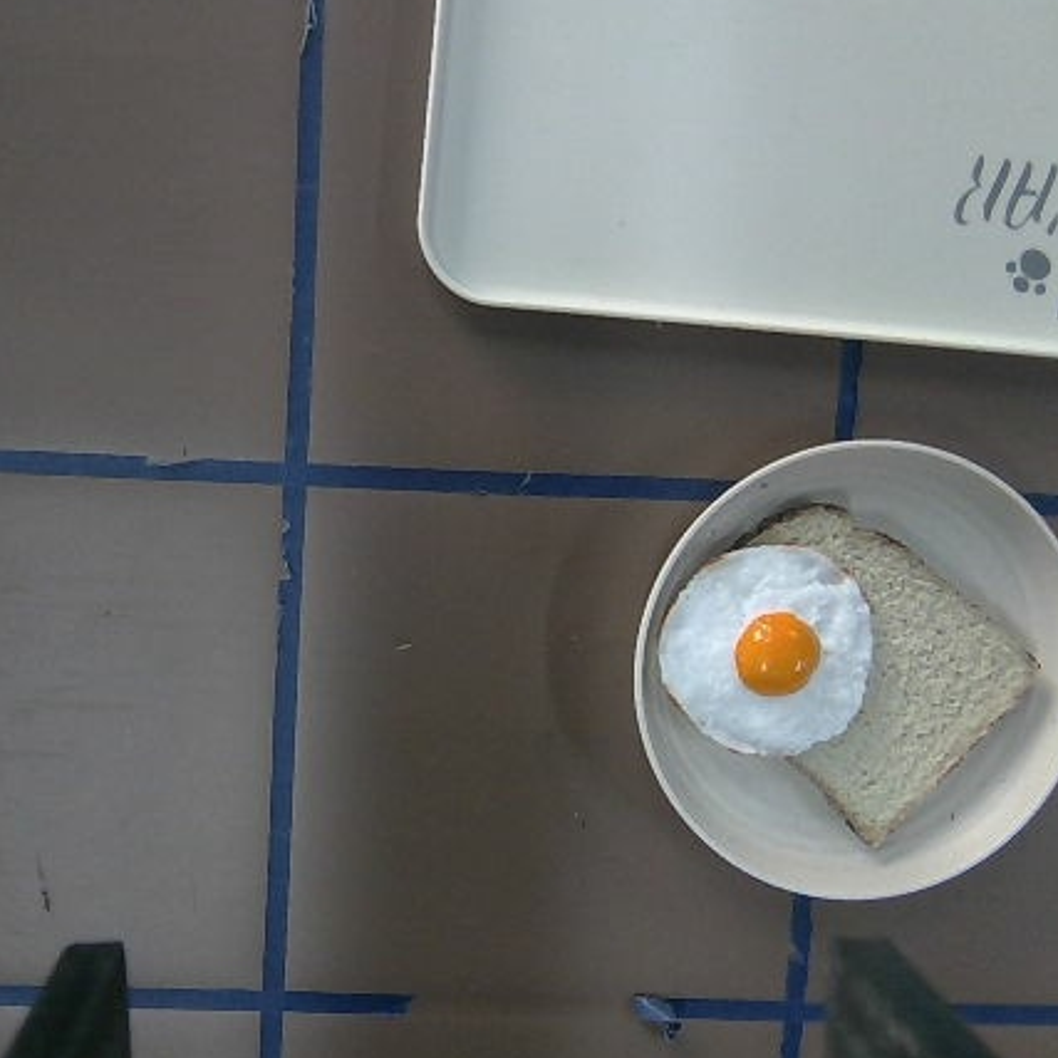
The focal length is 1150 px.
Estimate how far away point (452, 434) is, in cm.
50.0
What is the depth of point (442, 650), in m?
0.509
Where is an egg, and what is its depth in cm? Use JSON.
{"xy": [764, 642], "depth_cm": 48.1}
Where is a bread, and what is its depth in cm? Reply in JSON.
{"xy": [952, 672], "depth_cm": 49.8}
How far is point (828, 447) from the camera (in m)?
0.479
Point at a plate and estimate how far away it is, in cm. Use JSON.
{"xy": [930, 499], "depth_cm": 49.7}
